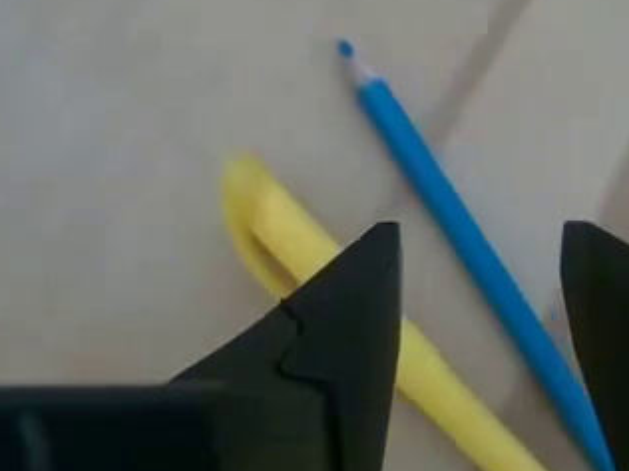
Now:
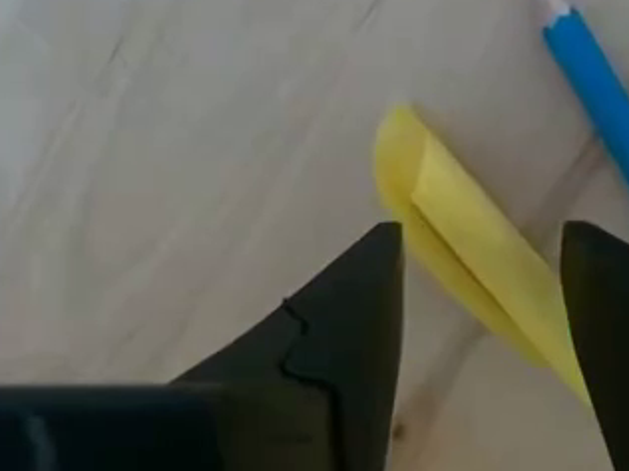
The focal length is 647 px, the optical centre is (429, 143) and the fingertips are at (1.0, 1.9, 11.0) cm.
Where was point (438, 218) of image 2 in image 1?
[279, 248]
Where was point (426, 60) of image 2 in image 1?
[259, 117]
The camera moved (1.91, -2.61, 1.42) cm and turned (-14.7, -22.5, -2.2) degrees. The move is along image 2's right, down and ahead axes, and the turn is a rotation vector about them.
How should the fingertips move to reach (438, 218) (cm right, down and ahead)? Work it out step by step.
Same point in image 1: (279, 248)
Lens distortion: small
With the camera's turn undone = (279, 248) rotated by (14.7, 22.5, 2.2) degrees = (538, 78)
Parallax in y = 78 - 218 = -140 px
Pixels from centre = 78 - 143 = -65 px
Depth = (focal length × move down - pixels from centre × move ahead) / parallax = (647 × (-2.61) - (-65) × 1.42) / (-140) = (-1688.67 - (-92.3)) / (-140) = -1596.37 / (-140) = 11.4 cm
Right of the camera = (x - centre x) × depth / focal length = (438 - 429) × 11.4 / 647 = 0.2 cm
Down from the camera = (y - centre y) × depth / focal length = (218 - 143) × 11.4 / 647 = 1.3 cm
From the fingertips = (right, down, depth) - fingertips = (0.2, 1.3, 11.4) - (1.0, 1.9, 11.0) = (-0.8, -0.6, 0.4) cm
Would the fingertips close on that exact spot? maybe
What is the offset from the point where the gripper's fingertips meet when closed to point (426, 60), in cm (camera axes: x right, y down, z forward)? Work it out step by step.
Same point in image 1: (259, 117)
Lens distortion: small
With the camera's turn undone = (259, 117) rotated by (14.7, 22.5, 2.2) degrees = (521, -56)
Parallax in y = -56 - 60 = -116 px
Pixels from centre = -56 - 143 = -199 px
Depth = (focal length × move down - pixels from centre × move ahead) / parallax = (647 × (-2.61) - (-199) × 1.42) / (-116) = (-1688.67 - (-282.58)) / (-116) = -1406.09 / (-116) = 12.1 cm
Right of the camera = (x - centre x) × depth / focal length = (426 - 429) × 12.1 / 647 = -0.1 cm
Down from the camera = (y - centre y) × depth / focal length = (60 - 143) × 12.1 / 647 = -1.6 cm
From the fingertips = (right, down, depth) - fingertips = (-0.1, -1.6, 12.1) - (1.0, 1.9, 11.0) = (-1.1, -3.5, 1.1) cm
Would the fingertips close on that exact spot? no
